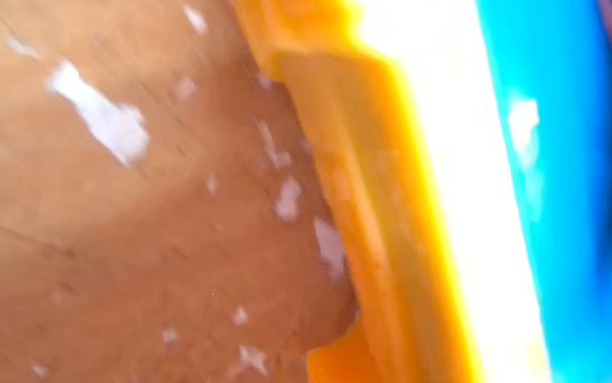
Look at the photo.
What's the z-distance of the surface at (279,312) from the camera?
12.9 centimeters
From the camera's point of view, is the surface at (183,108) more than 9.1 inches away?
no
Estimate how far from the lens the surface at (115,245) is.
12.3 centimeters
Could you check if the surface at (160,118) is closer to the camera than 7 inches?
yes
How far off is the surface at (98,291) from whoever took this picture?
12.2 centimeters
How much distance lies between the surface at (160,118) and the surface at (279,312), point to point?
4.8 centimeters
